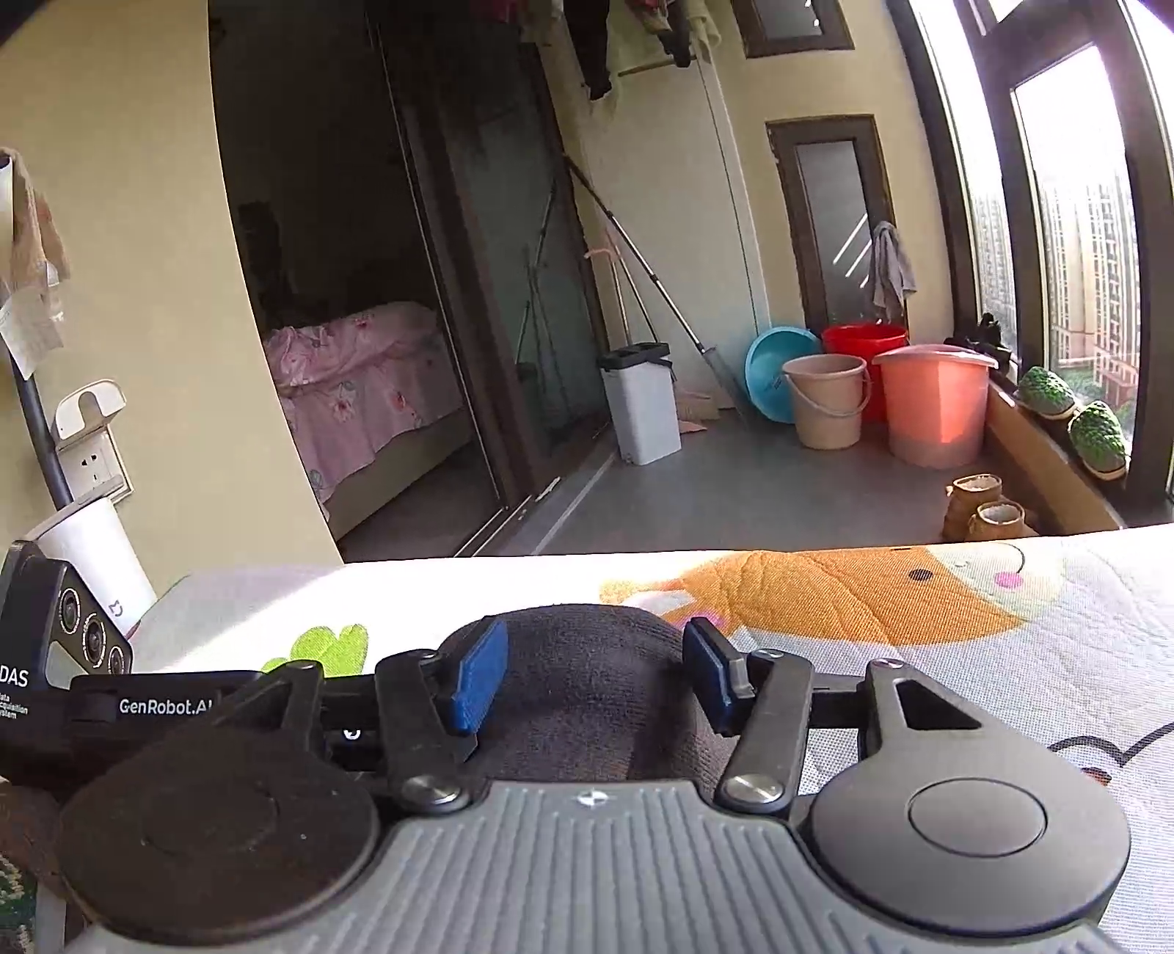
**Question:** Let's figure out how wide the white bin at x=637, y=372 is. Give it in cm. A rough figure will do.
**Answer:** I'd put it at 22 cm.

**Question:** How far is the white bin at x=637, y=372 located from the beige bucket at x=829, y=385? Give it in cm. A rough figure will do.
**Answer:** Around 61 cm.

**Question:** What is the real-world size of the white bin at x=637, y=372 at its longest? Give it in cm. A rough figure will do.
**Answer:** Best guess, 39 cm.

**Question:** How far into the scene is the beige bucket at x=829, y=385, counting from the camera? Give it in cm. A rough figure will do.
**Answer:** I'd estimate 154 cm.

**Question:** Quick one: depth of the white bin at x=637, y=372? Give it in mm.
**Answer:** Close to 1731 mm.

